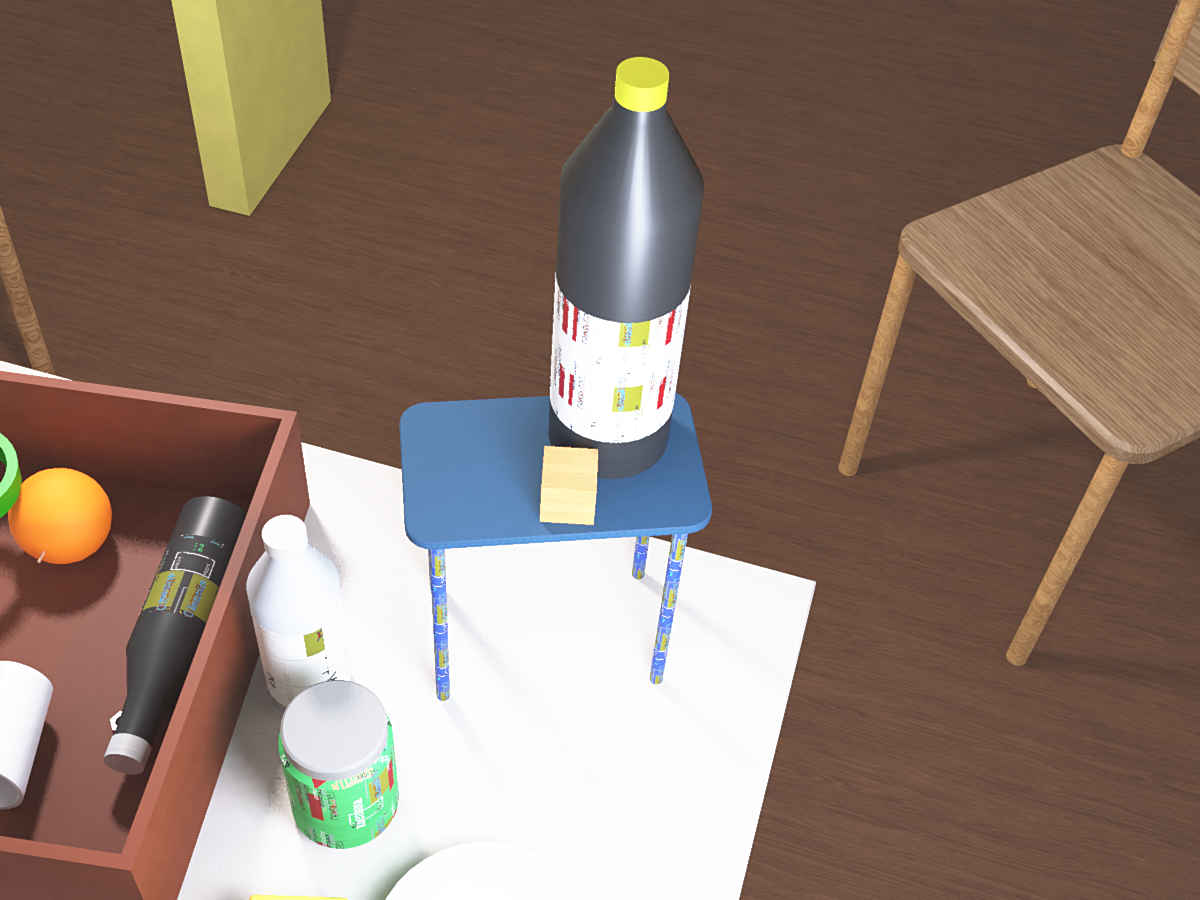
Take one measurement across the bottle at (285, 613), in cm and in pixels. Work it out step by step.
Physical size ≈ 6.3 cm
Opposite edges: (253, 620), (341, 602)
Size in the image = √((341 − 253)² + (620 − 602)²) = 90 px
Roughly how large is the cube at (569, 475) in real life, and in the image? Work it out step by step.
Physical size ≈ 5.1 cm
Opposite edges: (566, 522), (571, 448)
Size in the image = √((571 − 566)² + (522 − 448)²) = 74 px
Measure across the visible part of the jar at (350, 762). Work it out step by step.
Physical size ≈ 7.6 cm
Opposite edges: (283, 771), (394, 757)
Size in the image = √((394 − 283)² + (771 − 757)²) = 112 px
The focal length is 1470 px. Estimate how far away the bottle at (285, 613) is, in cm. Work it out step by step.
Depth = focal length × physical size / size in the image = 1470 × 6.3 / 90 = 102.9 cm
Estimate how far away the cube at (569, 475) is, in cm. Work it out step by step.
Depth = focal length × physical size / size in the image = 1470 × 5.1 / 74 = 101.3 cm
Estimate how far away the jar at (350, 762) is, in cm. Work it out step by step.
Depth = focal length × physical size / size in the image = 1470 × 7.6 / 112 = 99.8 cm
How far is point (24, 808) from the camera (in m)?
1.085
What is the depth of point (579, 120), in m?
2.725
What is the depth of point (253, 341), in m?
2.309
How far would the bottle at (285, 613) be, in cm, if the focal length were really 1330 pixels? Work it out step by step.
Depth = focal length × physical size / size in the image = 1330 × 6.3 / 90 = 93.1 cm
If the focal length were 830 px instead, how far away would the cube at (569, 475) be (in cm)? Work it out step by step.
Depth = focal length × physical size / size in the image = 830 × 5.1 / 74 = 57.2 cm
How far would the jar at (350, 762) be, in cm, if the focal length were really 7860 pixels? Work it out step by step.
Depth = focal length × physical size / size in the image = 7860 × 7.6 / 112 = 533.4 cm
